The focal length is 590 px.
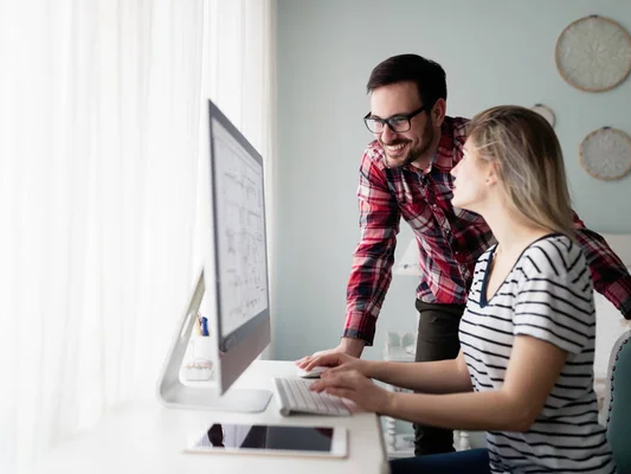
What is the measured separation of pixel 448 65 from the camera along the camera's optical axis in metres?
3.09

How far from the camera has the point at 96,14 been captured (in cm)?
109

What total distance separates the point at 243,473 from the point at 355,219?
2435 mm

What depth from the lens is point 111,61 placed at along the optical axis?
1.17m

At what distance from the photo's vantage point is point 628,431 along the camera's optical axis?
1079 millimetres

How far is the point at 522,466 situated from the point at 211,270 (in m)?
0.63

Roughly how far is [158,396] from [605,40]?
2.93 metres

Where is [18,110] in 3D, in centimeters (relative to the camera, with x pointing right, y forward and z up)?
(-44, 88, 19)

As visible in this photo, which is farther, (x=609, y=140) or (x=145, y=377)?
(x=609, y=140)

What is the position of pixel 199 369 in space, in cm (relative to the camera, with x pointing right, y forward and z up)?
(-25, 128, -29)

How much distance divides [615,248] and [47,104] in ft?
9.04

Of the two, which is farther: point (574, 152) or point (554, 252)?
point (574, 152)

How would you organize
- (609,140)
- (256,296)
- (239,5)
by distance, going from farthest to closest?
(609,140) > (239,5) > (256,296)

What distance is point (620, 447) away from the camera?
42.8 inches

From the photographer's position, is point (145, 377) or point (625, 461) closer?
point (625, 461)

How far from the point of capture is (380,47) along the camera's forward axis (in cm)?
313

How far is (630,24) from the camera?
9.98 feet

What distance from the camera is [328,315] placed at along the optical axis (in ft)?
10.3

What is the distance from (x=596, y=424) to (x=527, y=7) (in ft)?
8.60

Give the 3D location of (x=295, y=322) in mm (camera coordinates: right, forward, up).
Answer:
(-107, 3161, -456)

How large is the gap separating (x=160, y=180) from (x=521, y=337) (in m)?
0.90

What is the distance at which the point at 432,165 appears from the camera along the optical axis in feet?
5.45

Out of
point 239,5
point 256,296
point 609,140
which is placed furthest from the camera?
point 609,140
